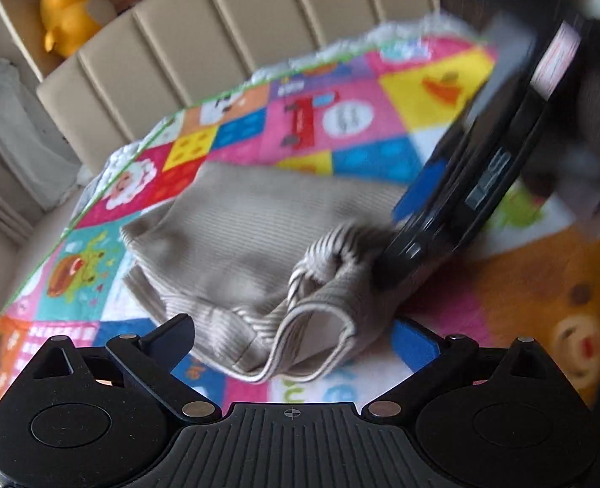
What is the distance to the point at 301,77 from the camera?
54.1cm

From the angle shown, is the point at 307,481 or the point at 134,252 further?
the point at 134,252

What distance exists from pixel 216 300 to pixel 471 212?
7.43 inches

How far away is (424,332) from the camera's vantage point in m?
0.111

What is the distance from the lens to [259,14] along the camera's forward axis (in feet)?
2.012

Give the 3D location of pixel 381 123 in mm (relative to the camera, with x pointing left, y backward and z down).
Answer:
(-104, -375, -153)

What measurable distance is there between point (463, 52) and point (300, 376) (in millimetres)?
552

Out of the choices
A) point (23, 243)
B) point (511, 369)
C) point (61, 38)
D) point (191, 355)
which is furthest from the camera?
point (23, 243)

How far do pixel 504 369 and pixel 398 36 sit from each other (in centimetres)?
77.6

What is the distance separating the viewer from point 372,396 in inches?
7.15

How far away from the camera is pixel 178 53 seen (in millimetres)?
636

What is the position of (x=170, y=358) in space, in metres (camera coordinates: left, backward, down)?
(0.049, -0.107, 0.044)

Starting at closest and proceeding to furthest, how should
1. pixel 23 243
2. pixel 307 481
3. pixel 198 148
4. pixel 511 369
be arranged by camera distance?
pixel 307 481
pixel 511 369
pixel 198 148
pixel 23 243

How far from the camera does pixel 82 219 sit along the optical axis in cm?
49.7

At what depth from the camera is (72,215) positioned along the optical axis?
651mm

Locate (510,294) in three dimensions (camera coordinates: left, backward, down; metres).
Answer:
(-0.149, -0.186, 0.036)

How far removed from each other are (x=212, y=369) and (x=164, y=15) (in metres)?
0.772

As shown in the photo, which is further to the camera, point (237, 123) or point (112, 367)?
point (237, 123)

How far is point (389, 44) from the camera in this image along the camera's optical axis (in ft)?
1.671

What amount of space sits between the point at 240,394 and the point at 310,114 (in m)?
0.385

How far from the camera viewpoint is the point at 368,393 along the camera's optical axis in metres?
0.183

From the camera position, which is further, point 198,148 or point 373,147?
point 198,148

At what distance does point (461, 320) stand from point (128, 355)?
0.197 metres
